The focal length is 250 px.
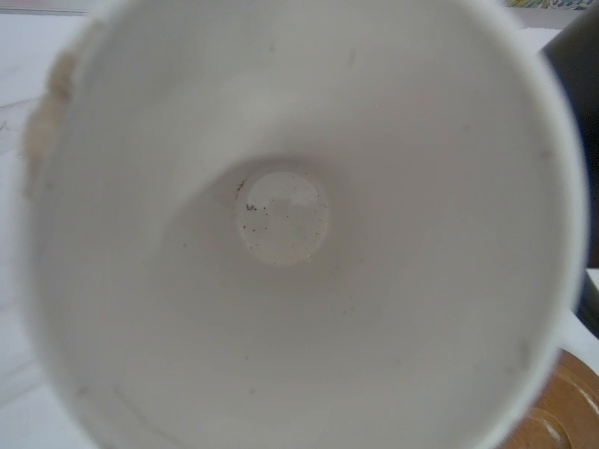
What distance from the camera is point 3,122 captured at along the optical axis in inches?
5.29

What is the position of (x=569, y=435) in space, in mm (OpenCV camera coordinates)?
(145, 107, 153)

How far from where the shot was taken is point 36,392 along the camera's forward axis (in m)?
0.118

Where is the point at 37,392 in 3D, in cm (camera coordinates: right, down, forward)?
(-13.3, 8.0, 11.8)

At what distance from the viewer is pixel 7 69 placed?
0.139m

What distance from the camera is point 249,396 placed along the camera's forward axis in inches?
1.74

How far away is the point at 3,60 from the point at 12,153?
0.061 m

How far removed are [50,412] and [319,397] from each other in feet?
0.523

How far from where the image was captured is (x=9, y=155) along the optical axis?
0.132 metres

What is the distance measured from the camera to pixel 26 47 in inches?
5.66

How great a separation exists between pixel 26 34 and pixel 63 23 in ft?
0.076

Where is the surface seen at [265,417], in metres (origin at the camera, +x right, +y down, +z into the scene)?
(-0.009, 0.045, 0.063)

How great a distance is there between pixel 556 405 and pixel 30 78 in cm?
35.6

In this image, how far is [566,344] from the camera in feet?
0.567

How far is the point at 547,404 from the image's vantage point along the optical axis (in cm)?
15.3

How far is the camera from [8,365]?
0.385ft
